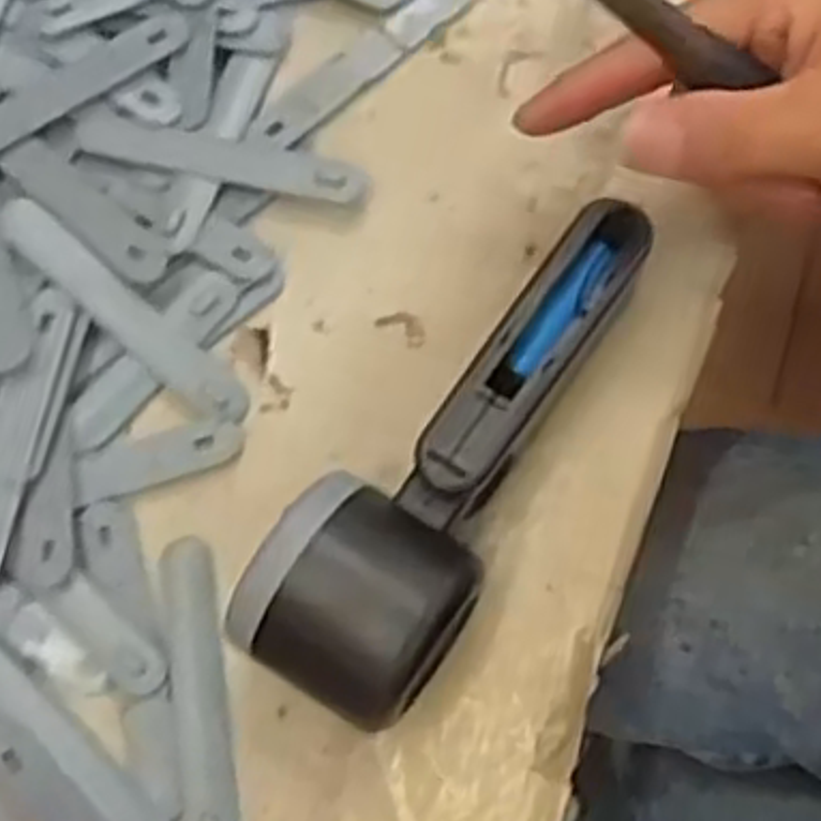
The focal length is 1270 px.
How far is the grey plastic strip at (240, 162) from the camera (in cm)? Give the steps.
Opposite edges: (76, 127), (366, 190)
Physical span ≈ 9.8 cm
Span in pixels = sqrt((366 - 76)^2 + (190 - 127)^2) = 297 px
Depth = focal length * physical span / span in pixels = 1270 * 9.8 / 297 = 41.9 cm
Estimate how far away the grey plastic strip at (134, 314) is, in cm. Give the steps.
Opposite edges: (1, 210), (245, 414)
Physical span ≈ 10.0 cm
Span in pixels = sqrt((245 - 1)^2 + (414 - 210)^2) = 318 px
Depth = focal length * physical span / span in pixels = 1270 * 10.0 / 318 = 39.9 cm
